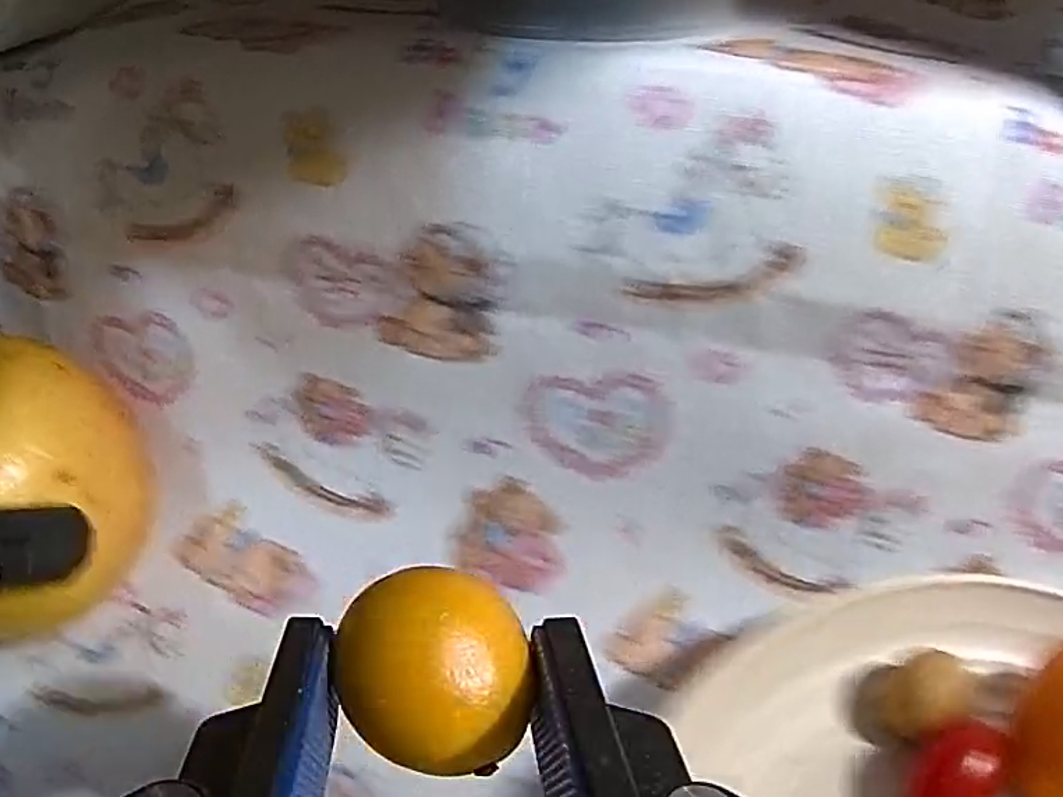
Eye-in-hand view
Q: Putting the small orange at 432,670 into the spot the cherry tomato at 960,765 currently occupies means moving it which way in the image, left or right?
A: right
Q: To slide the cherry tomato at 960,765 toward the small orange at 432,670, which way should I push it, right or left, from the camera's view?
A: left
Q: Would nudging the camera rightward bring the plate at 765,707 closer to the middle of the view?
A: yes
